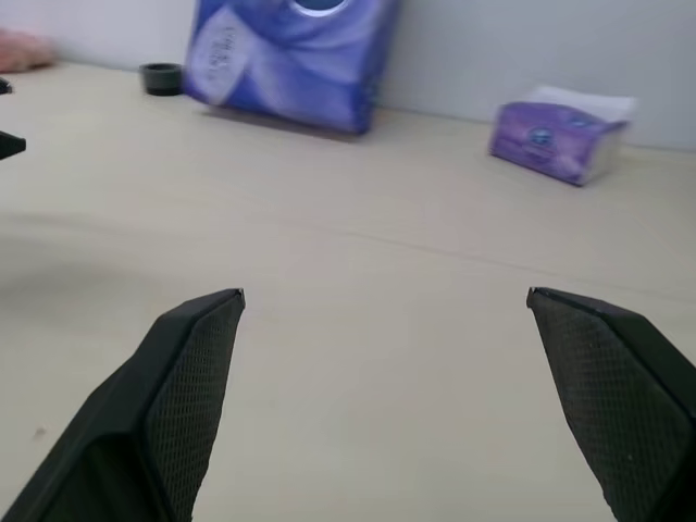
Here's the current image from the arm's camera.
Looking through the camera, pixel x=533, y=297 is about 4.0 in away.
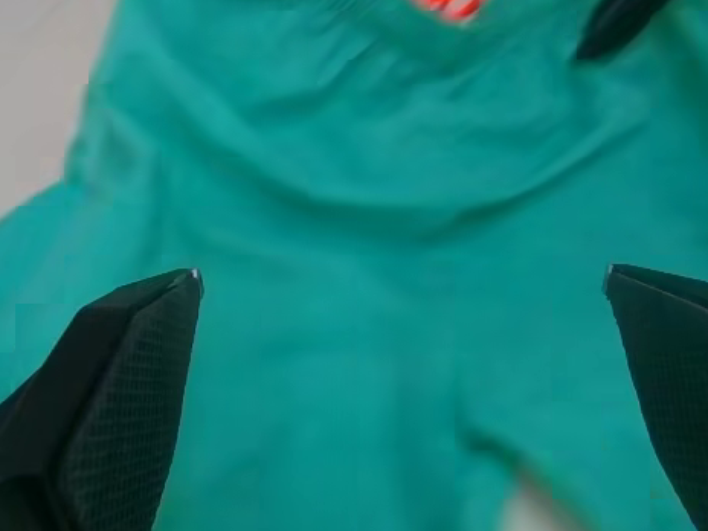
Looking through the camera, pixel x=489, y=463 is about 7.9 in away.
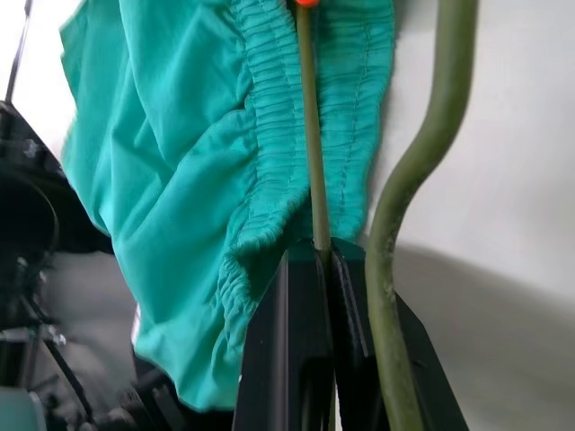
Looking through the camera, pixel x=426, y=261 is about 4.1 in away.
